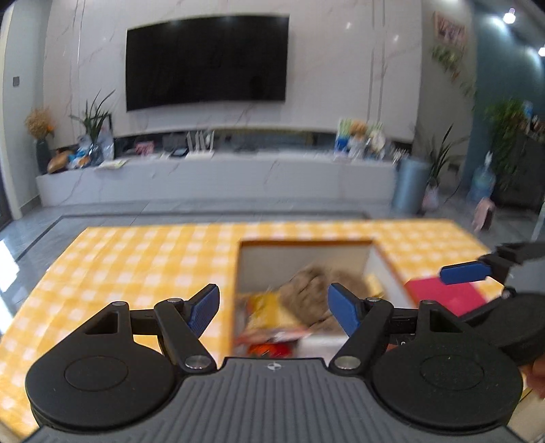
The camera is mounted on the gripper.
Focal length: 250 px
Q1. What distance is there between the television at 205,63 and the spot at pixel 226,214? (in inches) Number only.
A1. 42.4

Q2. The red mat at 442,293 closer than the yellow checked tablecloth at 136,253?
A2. yes

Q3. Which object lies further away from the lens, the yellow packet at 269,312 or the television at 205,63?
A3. television

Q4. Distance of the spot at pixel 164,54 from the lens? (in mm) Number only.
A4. 1374

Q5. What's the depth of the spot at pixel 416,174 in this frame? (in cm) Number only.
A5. 159.5

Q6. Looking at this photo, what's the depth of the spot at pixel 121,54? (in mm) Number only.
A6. 1369

